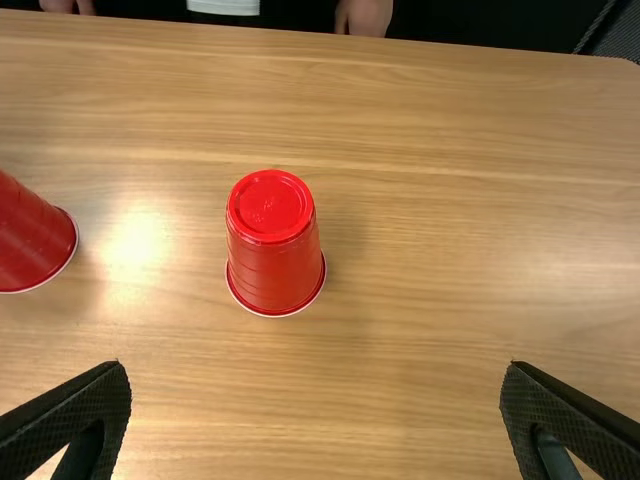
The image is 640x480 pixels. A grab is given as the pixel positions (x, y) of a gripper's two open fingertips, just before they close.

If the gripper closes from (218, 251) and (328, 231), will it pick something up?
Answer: Yes

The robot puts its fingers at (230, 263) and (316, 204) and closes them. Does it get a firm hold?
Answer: Yes

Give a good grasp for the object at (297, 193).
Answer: [[216, 242], [329, 233]]

